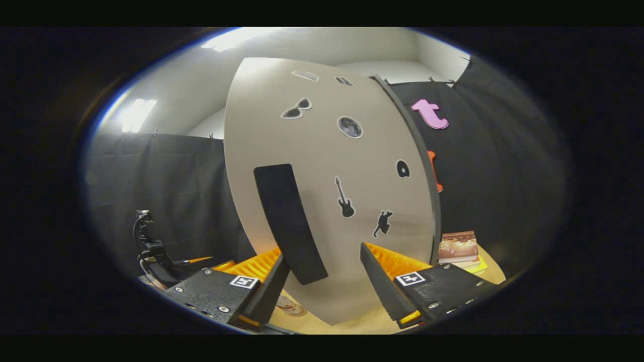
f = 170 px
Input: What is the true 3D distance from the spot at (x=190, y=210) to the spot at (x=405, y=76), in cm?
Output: My estimate is 260 centimetres.
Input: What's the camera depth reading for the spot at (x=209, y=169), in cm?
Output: Roughly 101 centimetres from the viewpoint.
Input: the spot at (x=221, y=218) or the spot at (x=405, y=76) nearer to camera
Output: I'd say the spot at (x=221, y=218).
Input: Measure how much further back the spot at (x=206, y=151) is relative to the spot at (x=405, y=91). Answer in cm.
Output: Approximately 18 centimetres.
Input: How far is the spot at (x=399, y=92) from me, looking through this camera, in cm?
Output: That's 85 centimetres.
